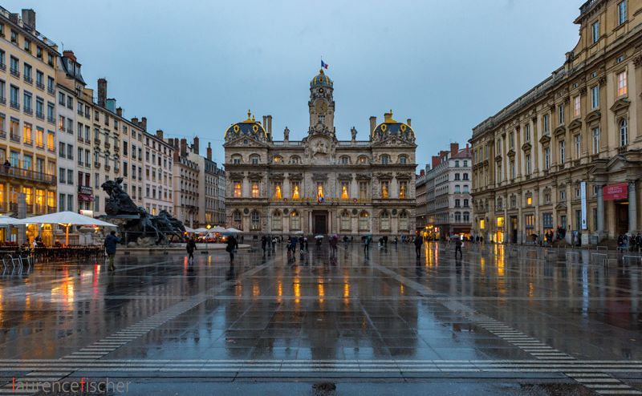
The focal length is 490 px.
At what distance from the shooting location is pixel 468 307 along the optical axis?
11812 mm

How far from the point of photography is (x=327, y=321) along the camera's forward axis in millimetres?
10031

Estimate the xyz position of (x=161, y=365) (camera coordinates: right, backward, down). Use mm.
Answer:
(-2260, -6953, 2374)

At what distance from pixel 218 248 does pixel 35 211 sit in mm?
16551

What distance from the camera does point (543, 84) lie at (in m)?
54.4

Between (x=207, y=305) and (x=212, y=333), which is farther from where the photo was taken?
(x=207, y=305)

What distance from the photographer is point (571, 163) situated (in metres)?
45.9

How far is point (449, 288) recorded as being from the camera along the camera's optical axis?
1539 cm

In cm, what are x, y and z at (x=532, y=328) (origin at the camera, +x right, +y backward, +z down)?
(405, -938, 249)

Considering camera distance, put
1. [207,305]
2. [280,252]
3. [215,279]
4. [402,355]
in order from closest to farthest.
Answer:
1. [402,355]
2. [207,305]
3. [215,279]
4. [280,252]

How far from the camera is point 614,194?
38.0m

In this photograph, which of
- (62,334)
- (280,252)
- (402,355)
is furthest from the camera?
(280,252)

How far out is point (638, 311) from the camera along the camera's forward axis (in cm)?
1111

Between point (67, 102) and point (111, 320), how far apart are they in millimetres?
47899

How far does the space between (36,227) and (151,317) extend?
134ft

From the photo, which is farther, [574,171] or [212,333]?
[574,171]

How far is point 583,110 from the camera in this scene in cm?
4369

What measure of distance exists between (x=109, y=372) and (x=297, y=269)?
1661cm

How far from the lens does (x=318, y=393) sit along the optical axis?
584cm

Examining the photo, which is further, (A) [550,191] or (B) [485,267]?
(A) [550,191]

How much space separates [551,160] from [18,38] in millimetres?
51372

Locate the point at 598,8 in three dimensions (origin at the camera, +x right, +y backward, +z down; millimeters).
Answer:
(23923, -42281, -16376)

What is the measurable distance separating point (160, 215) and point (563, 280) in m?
35.9
